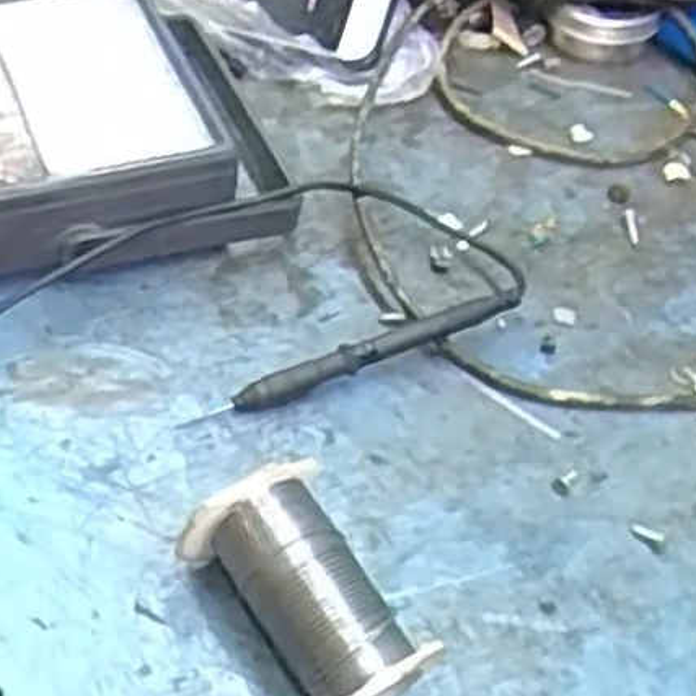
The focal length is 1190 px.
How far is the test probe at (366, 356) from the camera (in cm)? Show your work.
Edge pixels: (177, 426), (511, 291)
Actual size: about 11.6 cm
Size in pixels = sqrt((511 - 177)^2 + (426 - 291)^2) = 360 px
Distance from the camera = focal length * actual size / size in pixels = 1190 * 11.6 / 360 = 38.3 cm
